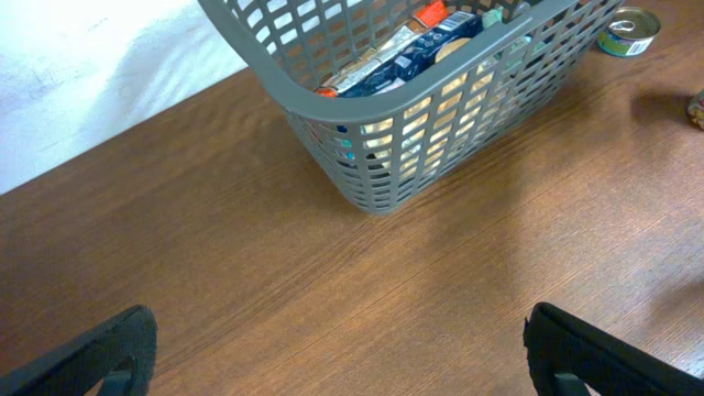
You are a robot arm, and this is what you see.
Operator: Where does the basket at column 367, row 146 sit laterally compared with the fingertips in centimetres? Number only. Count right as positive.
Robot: 1.3
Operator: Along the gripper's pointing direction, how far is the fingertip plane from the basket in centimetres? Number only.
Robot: 21.0
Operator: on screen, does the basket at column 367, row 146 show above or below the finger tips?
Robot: above
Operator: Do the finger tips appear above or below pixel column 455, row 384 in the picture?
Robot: above
